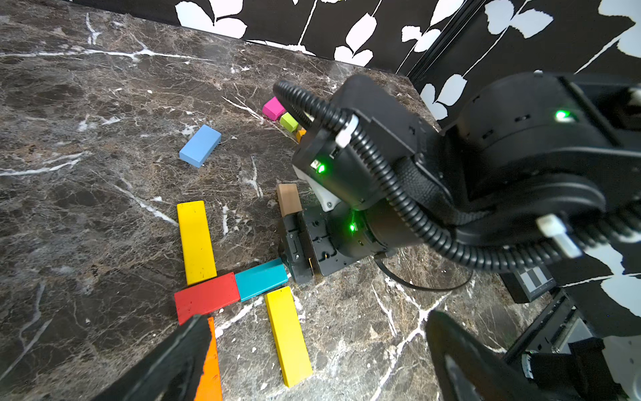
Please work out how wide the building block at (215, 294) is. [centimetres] Around 3.0 centimetres, I'd say.
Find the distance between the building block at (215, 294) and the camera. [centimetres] The building block at (215, 294) sits about 24.1 centimetres away.
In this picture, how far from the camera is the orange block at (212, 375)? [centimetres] I'd say 21.3 centimetres.
